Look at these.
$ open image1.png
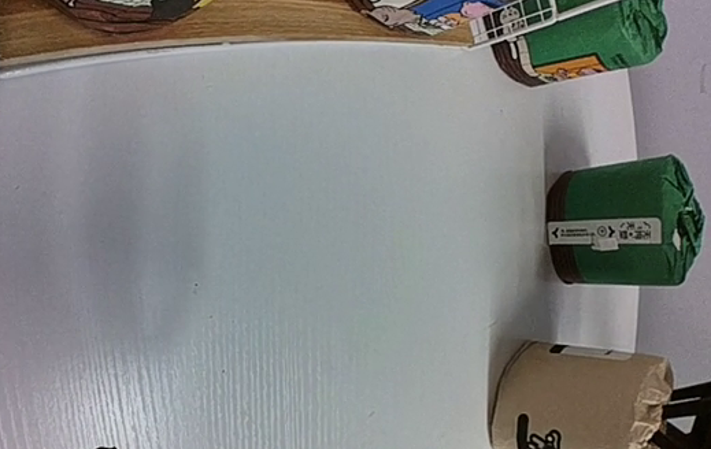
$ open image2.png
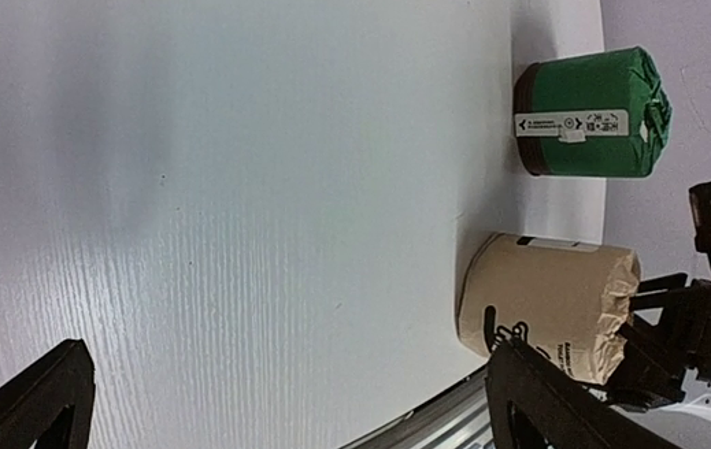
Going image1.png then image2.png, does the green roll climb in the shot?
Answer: yes
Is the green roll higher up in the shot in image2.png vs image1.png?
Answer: yes
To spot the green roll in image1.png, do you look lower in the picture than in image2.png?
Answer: yes
